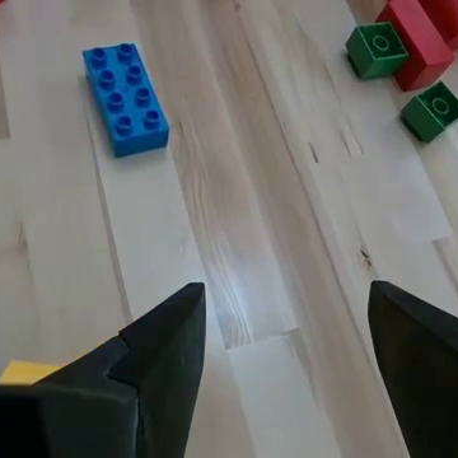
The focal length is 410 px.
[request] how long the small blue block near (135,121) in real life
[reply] 6.7 cm.
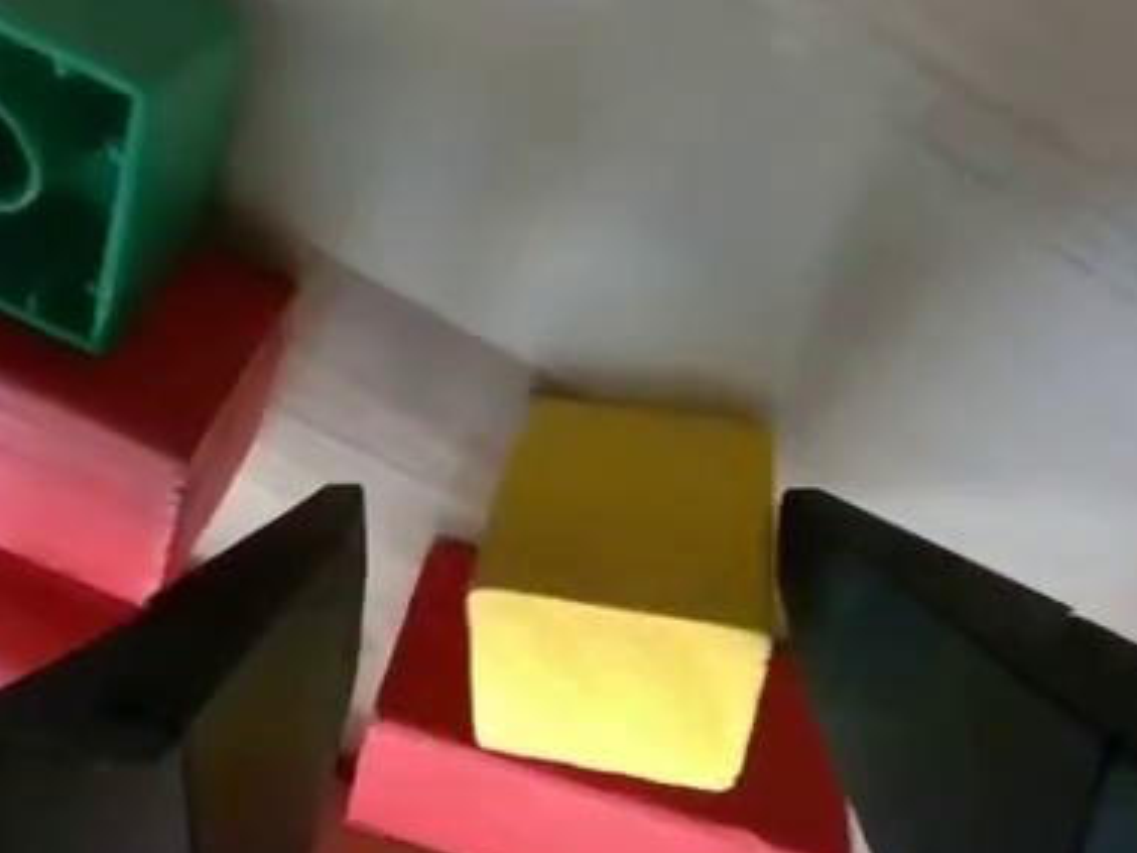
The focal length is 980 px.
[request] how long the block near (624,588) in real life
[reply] 4.0 cm.
